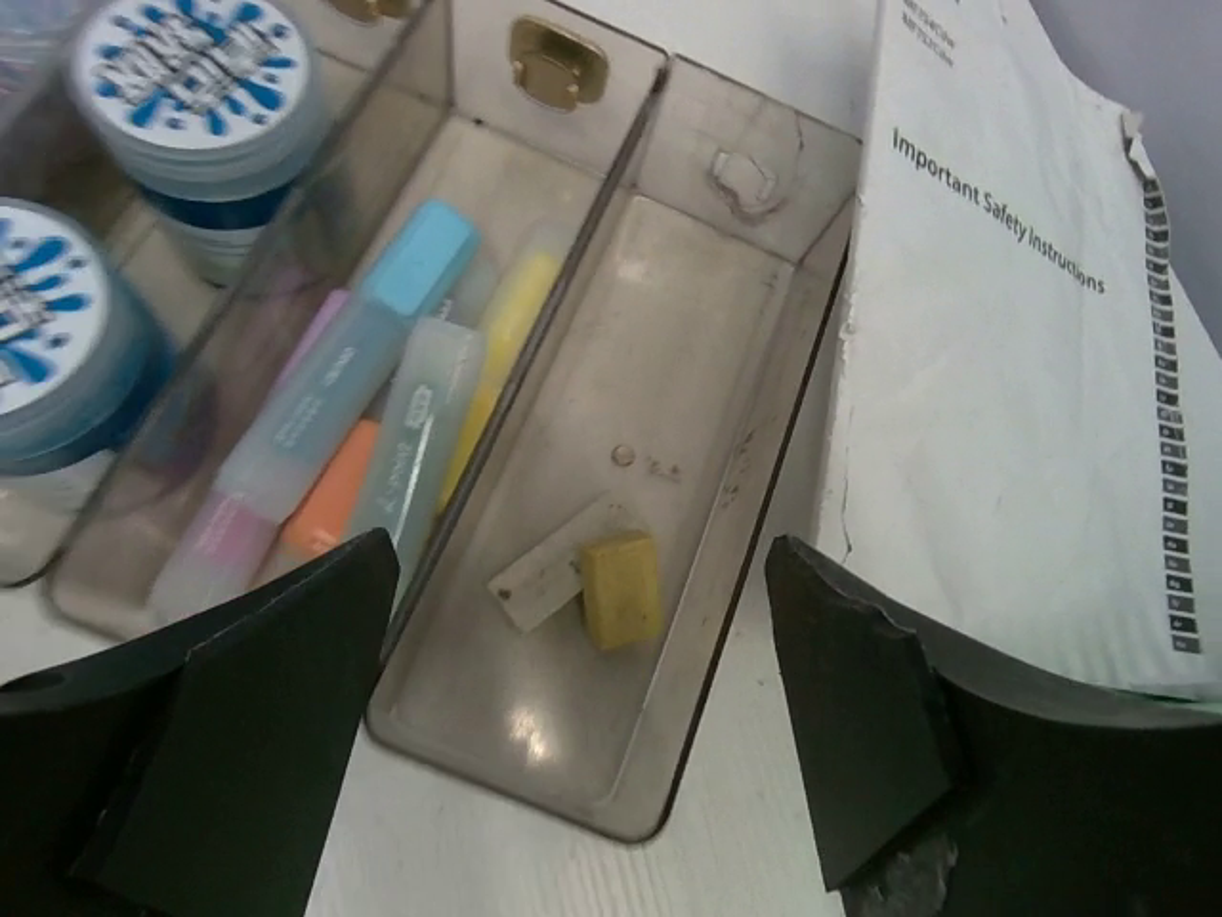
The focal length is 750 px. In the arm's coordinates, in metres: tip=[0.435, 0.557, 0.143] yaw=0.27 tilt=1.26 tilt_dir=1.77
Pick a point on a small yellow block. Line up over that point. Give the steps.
Small yellow block: at (621, 591)
Spot straight below the gripper: (530, 626)
Gap right in the picture ≈ 0.028 m
Gap up in the picture ≈ 0.010 m
Picture right, in the arm's axes = (cos(yaw), sin(yaw)) = (cos(0.27), sin(0.27)) = (0.964, 0.267)
Picture up, in the arm's axes = (-sin(yaw), cos(yaw)) = (-0.267, 0.964)
Move = gap right × picture right + gap up × picture up = 0.028 × (0.964, 0.267) + 0.010 × (-0.267, 0.964) = (0.024, 0.017) m
Target = tip + move = (0.435, 0.557) + (0.024, 0.017) = (0.459, 0.574) m
Distance to move = √(0.024² + 0.017²) = 0.029 m
Lined up to begin with (within 0.02 m)? 0.029 ≥ 0.02, so no
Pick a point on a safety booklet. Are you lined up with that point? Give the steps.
Safety booklet: at (1012, 383)
Spot straight below the gripper: (530, 626)
Gap right in the picture ≈ 0.164 m
Gap up in the picture ≈ 0.085 m
Picture right, in the arm's axes = (cos(yaw), sin(yaw)) = (cos(0.27), sin(0.27)) = (0.964, 0.267)
Picture up, in the arm's axes = (-sin(yaw), cos(yaw)) = (-0.267, 0.964)
Move = gap right × picture right + gap up × picture up = 0.164 × (0.964, 0.267) + 0.085 × (-0.267, 0.964) = (0.135, 0.126) m
Target = tip + move = (0.435, 0.557) + (0.135, 0.126) = (0.570, 0.683) m
Distance to move = √(0.135² + 0.126²) = 0.185 m
Lined up (within 0.02 m)? 0.185 ≥ 0.02, so no
